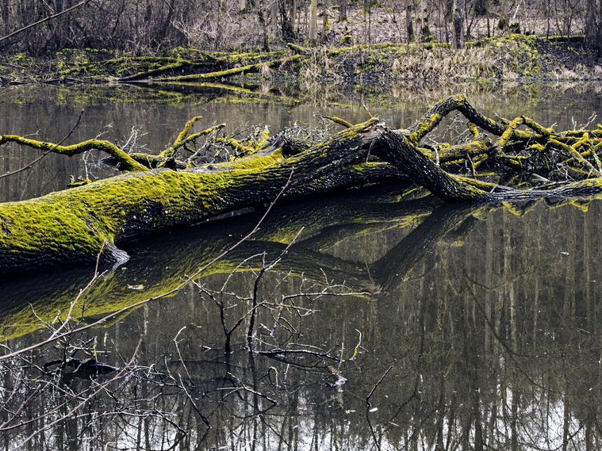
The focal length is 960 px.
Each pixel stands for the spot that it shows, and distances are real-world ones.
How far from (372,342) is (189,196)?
342 centimetres

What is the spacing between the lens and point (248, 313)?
5240 millimetres

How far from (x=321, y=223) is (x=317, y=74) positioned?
18.8m

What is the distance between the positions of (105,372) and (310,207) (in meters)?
4.88

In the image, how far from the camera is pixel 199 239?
27.4ft

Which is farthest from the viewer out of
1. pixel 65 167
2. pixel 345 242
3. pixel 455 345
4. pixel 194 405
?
pixel 65 167

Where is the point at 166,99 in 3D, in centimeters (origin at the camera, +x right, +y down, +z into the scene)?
(-296, -280, 2185)

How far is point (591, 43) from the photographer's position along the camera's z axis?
28459mm

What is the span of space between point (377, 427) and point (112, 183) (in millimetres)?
4326

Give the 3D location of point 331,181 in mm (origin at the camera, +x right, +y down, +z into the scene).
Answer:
(301, -427, 9450)

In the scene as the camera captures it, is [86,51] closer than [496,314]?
No

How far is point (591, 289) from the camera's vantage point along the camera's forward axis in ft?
20.8

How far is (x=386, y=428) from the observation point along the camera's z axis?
4.33m

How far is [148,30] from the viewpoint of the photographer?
30.1 m

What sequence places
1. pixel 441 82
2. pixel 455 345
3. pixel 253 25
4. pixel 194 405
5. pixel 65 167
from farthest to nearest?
1. pixel 253 25
2. pixel 441 82
3. pixel 65 167
4. pixel 455 345
5. pixel 194 405

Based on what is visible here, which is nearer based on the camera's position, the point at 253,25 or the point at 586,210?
the point at 586,210

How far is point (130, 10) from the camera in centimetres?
3025

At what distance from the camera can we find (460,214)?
9.21m

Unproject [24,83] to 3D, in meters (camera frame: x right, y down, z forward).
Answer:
(-7.37, -3.81, 26.83)

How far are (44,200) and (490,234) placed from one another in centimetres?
366

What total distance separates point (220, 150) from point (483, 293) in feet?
16.1

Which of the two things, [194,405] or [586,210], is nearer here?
[194,405]

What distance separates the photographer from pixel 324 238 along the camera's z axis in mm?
8263
